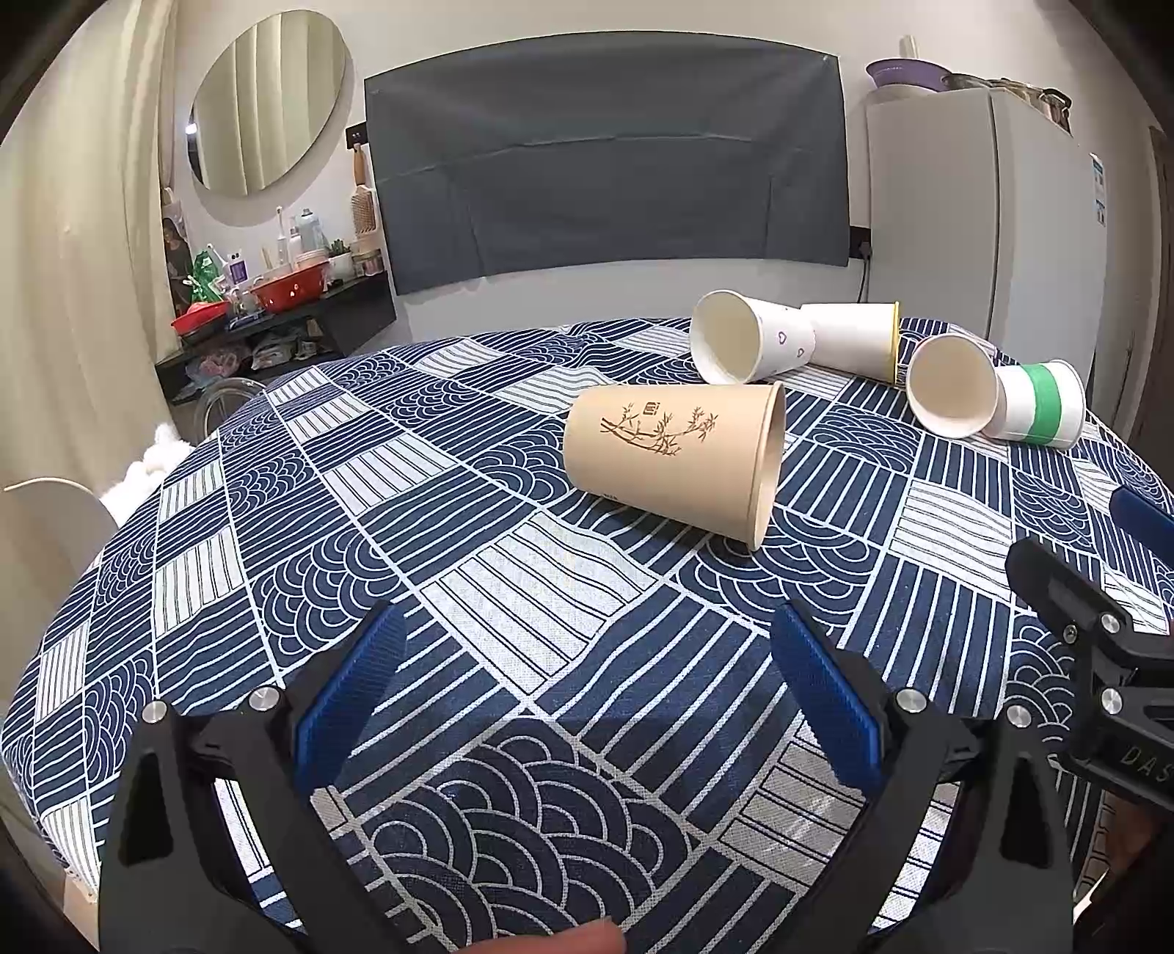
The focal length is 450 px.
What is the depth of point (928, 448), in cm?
23.6
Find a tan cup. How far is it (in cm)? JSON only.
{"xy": [695, 455], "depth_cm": 15.8}
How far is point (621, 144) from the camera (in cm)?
79.0
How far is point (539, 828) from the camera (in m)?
0.097
